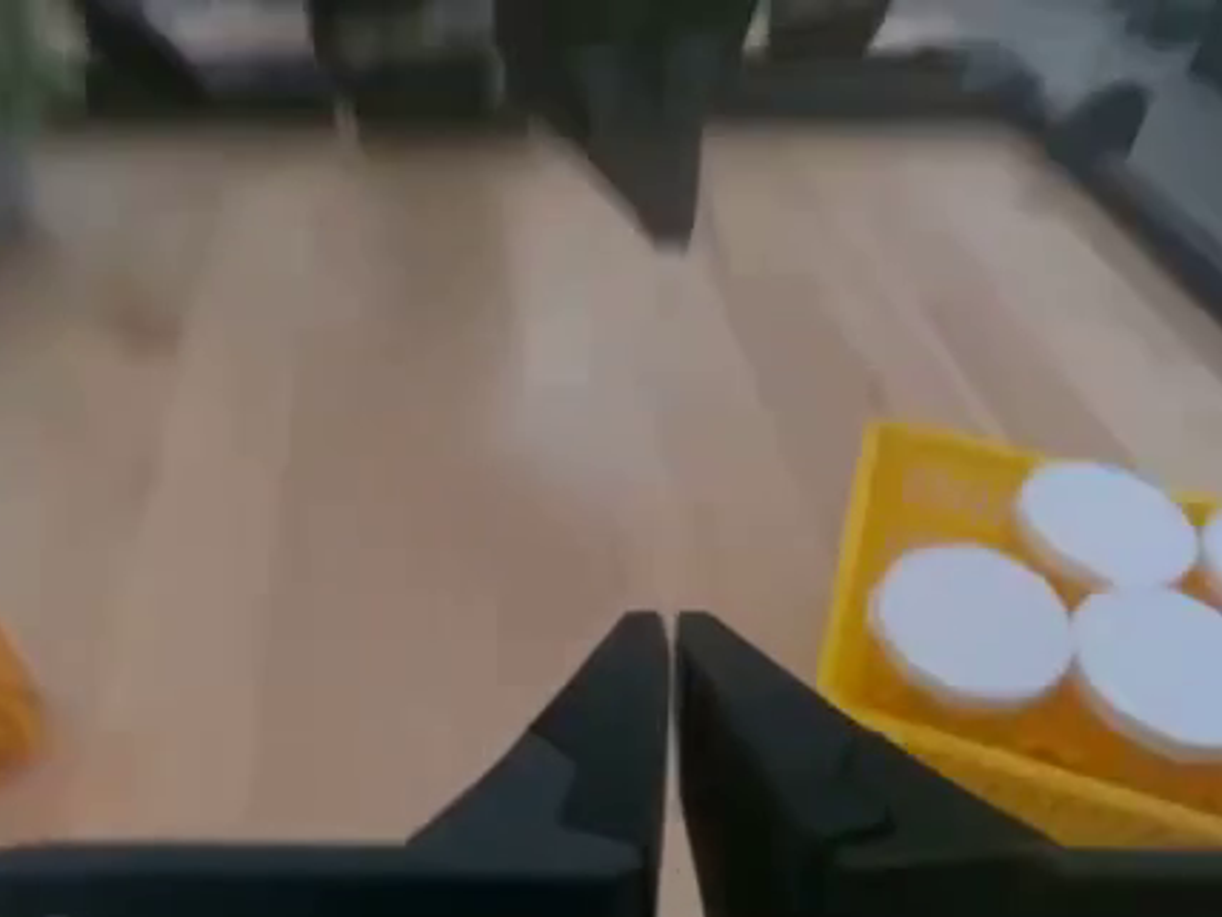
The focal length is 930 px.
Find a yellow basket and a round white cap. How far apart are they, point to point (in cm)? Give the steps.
Yellow basket: at (940, 481), depth ≈ 28.9 cm
Round white cap: at (972, 624), depth ≈ 21.8 cm
Difference across the image ≈ 4.1 cm
Depth difference = 28.9 − 21.8 = 7.1 cm
Total distance = √(difference across the image² + depth difference²) = √(4.1² + 7.1²) = 8.2 cm
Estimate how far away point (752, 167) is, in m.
0.530
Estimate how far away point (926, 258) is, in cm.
47.1
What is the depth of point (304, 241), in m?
0.448
